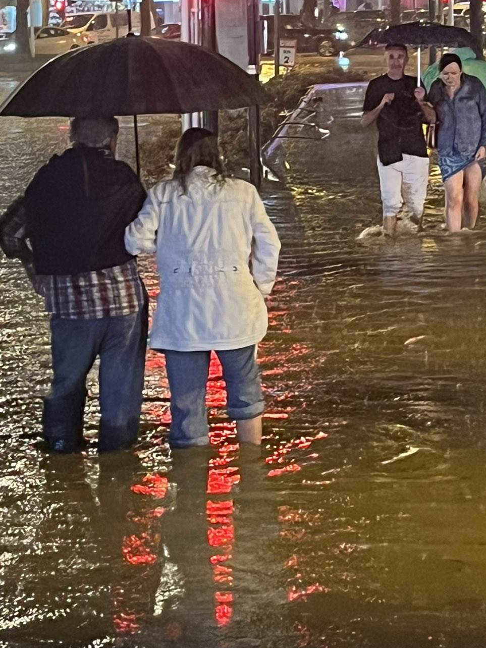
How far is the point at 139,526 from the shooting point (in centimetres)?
637

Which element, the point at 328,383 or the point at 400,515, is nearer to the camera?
the point at 400,515

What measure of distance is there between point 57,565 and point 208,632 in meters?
0.92

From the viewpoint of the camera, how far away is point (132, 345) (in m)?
7.08

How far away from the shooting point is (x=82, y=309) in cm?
693

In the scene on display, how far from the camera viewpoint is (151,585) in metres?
5.68

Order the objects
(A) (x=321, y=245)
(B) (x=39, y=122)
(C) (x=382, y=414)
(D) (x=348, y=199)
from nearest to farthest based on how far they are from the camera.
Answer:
(C) (x=382, y=414) → (A) (x=321, y=245) → (D) (x=348, y=199) → (B) (x=39, y=122)

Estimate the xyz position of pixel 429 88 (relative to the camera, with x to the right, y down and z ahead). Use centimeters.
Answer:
(161, -203, 1400)

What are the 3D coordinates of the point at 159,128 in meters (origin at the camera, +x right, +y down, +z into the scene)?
(-1.33, -3.13, 25.94)

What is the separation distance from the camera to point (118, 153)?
2193 cm

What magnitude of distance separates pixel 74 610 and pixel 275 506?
135 cm

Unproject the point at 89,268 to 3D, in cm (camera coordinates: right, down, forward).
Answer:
(-65, -24, 688)

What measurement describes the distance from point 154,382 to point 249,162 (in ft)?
29.5

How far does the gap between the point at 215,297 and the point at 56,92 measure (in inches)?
44.1

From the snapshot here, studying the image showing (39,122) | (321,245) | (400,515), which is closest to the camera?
(400,515)

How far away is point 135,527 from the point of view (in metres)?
6.36

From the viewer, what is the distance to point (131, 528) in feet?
20.8

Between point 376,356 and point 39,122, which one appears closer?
point 376,356

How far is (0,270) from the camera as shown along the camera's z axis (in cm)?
1277

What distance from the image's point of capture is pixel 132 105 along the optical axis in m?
6.72

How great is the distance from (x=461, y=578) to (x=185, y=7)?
1314cm

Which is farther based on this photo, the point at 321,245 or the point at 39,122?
the point at 39,122

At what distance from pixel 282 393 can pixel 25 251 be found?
6.84 feet
